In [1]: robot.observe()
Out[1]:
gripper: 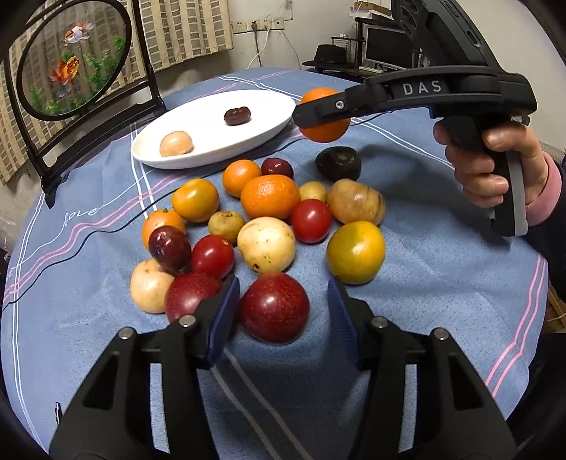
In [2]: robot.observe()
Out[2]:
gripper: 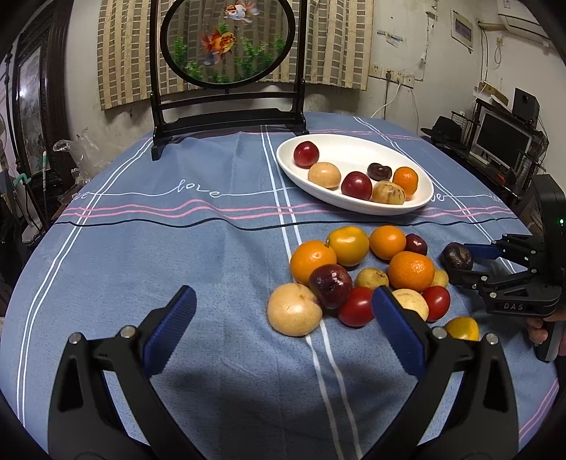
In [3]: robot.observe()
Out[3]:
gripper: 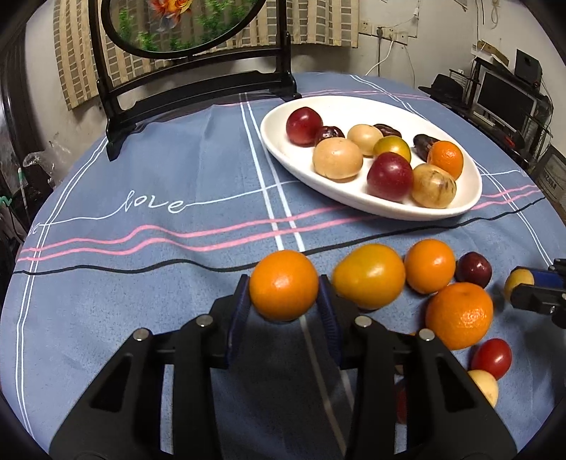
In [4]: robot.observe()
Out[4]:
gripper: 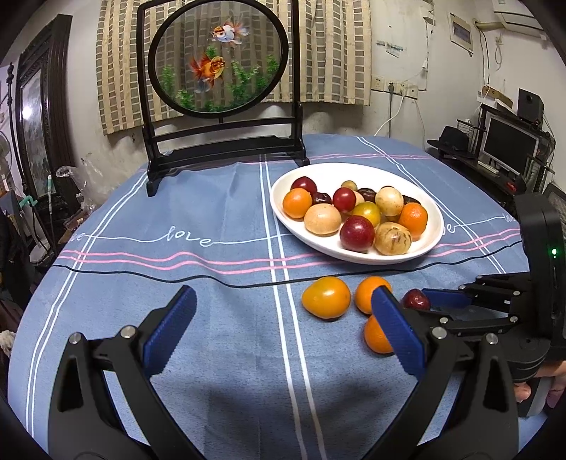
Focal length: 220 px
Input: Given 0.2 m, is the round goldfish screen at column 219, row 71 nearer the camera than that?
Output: No
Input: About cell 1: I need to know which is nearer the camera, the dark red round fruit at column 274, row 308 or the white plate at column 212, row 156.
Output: The dark red round fruit
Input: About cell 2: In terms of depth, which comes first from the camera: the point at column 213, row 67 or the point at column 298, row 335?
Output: The point at column 298, row 335
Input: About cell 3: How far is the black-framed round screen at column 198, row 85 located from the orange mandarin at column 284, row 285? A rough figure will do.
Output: 0.39 m
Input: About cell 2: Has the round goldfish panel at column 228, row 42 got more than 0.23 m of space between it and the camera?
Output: Yes
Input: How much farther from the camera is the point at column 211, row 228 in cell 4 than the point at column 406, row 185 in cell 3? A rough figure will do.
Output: 0.15 m
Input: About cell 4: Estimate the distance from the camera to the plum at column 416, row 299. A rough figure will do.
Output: 0.16 m
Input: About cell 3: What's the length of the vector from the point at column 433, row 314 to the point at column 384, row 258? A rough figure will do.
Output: 0.05 m
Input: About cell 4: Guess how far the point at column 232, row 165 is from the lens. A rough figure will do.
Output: 0.48 m
